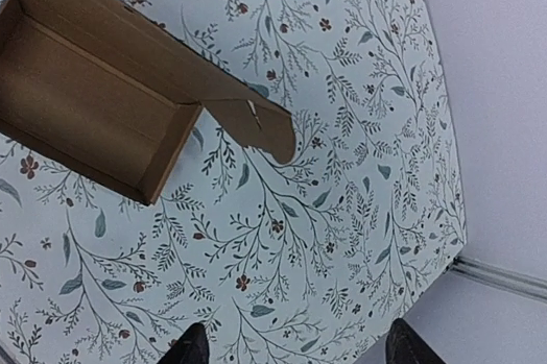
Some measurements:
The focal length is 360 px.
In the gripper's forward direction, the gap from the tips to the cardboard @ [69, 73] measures 20.1cm.
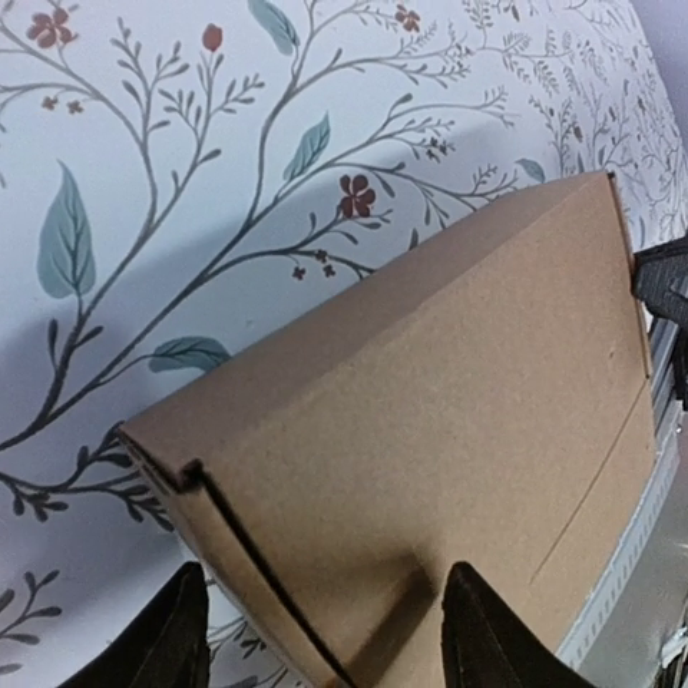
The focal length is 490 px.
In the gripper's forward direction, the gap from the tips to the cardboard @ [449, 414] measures 2.2cm.
